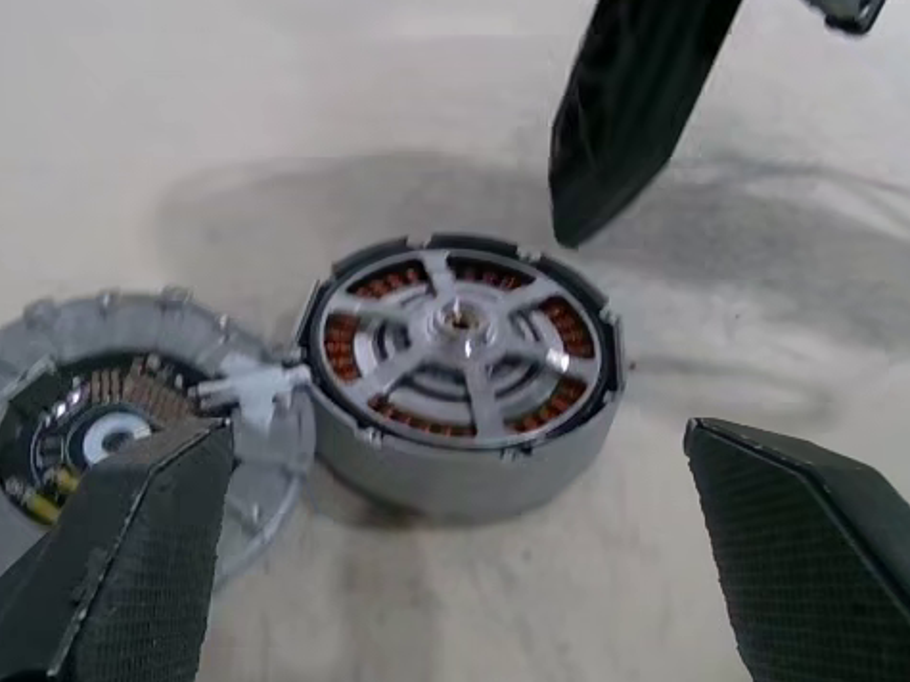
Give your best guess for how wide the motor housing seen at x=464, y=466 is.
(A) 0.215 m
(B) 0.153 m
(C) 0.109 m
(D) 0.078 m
(D)

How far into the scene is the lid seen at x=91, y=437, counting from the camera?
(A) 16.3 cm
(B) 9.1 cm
(A)

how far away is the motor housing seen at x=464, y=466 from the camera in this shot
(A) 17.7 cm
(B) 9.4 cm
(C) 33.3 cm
(A)

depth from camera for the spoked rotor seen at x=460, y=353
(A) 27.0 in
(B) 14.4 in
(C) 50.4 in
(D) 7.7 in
(D)

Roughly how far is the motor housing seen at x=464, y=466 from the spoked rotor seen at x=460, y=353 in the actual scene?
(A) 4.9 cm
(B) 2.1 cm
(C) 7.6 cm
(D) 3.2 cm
(D)

